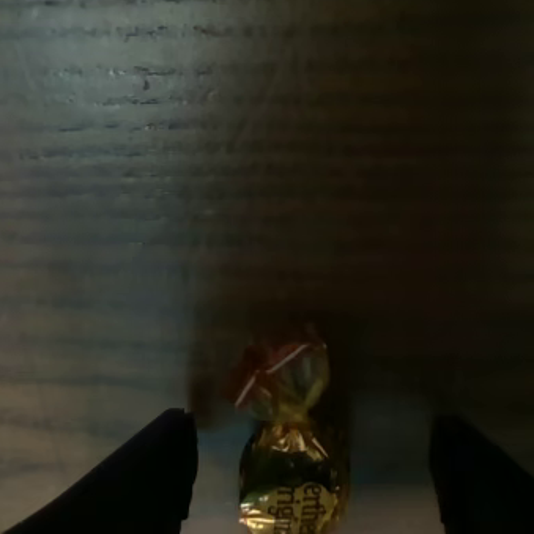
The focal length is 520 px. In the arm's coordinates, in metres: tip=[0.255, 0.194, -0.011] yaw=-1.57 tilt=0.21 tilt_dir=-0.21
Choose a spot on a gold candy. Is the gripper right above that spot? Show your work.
Gold candy: at (289, 430)
Where the gripper would land: (325, 408)
Gap right in the picture ≈ -0.006 m
Gap up in the picture ≈ 0.003 m
Picture right, in the arm's axes = (cos(yaw), sin(yaw)) = (cos(-1.57), sin(-1.57)) = (0.001, -1.000)
Picture up, in the arm's axes = (-sin(yaw), cos(yaw)) = (1.000, 0.001)
Move = gap right × picture right + gap up × picture up = -0.006 × (0.001, -1.000) + 0.003 × (1.000, 0.001) = (0.003, 0.006) m
Goal = tip + move = (0.255, 0.194) + (0.003, 0.006) = (0.258, 0.200) m
Length of the move = √(0.003² + 0.006²) = 0.007 m
Lined up (within 0.02 m)? 0.007 < 0.02, so yes
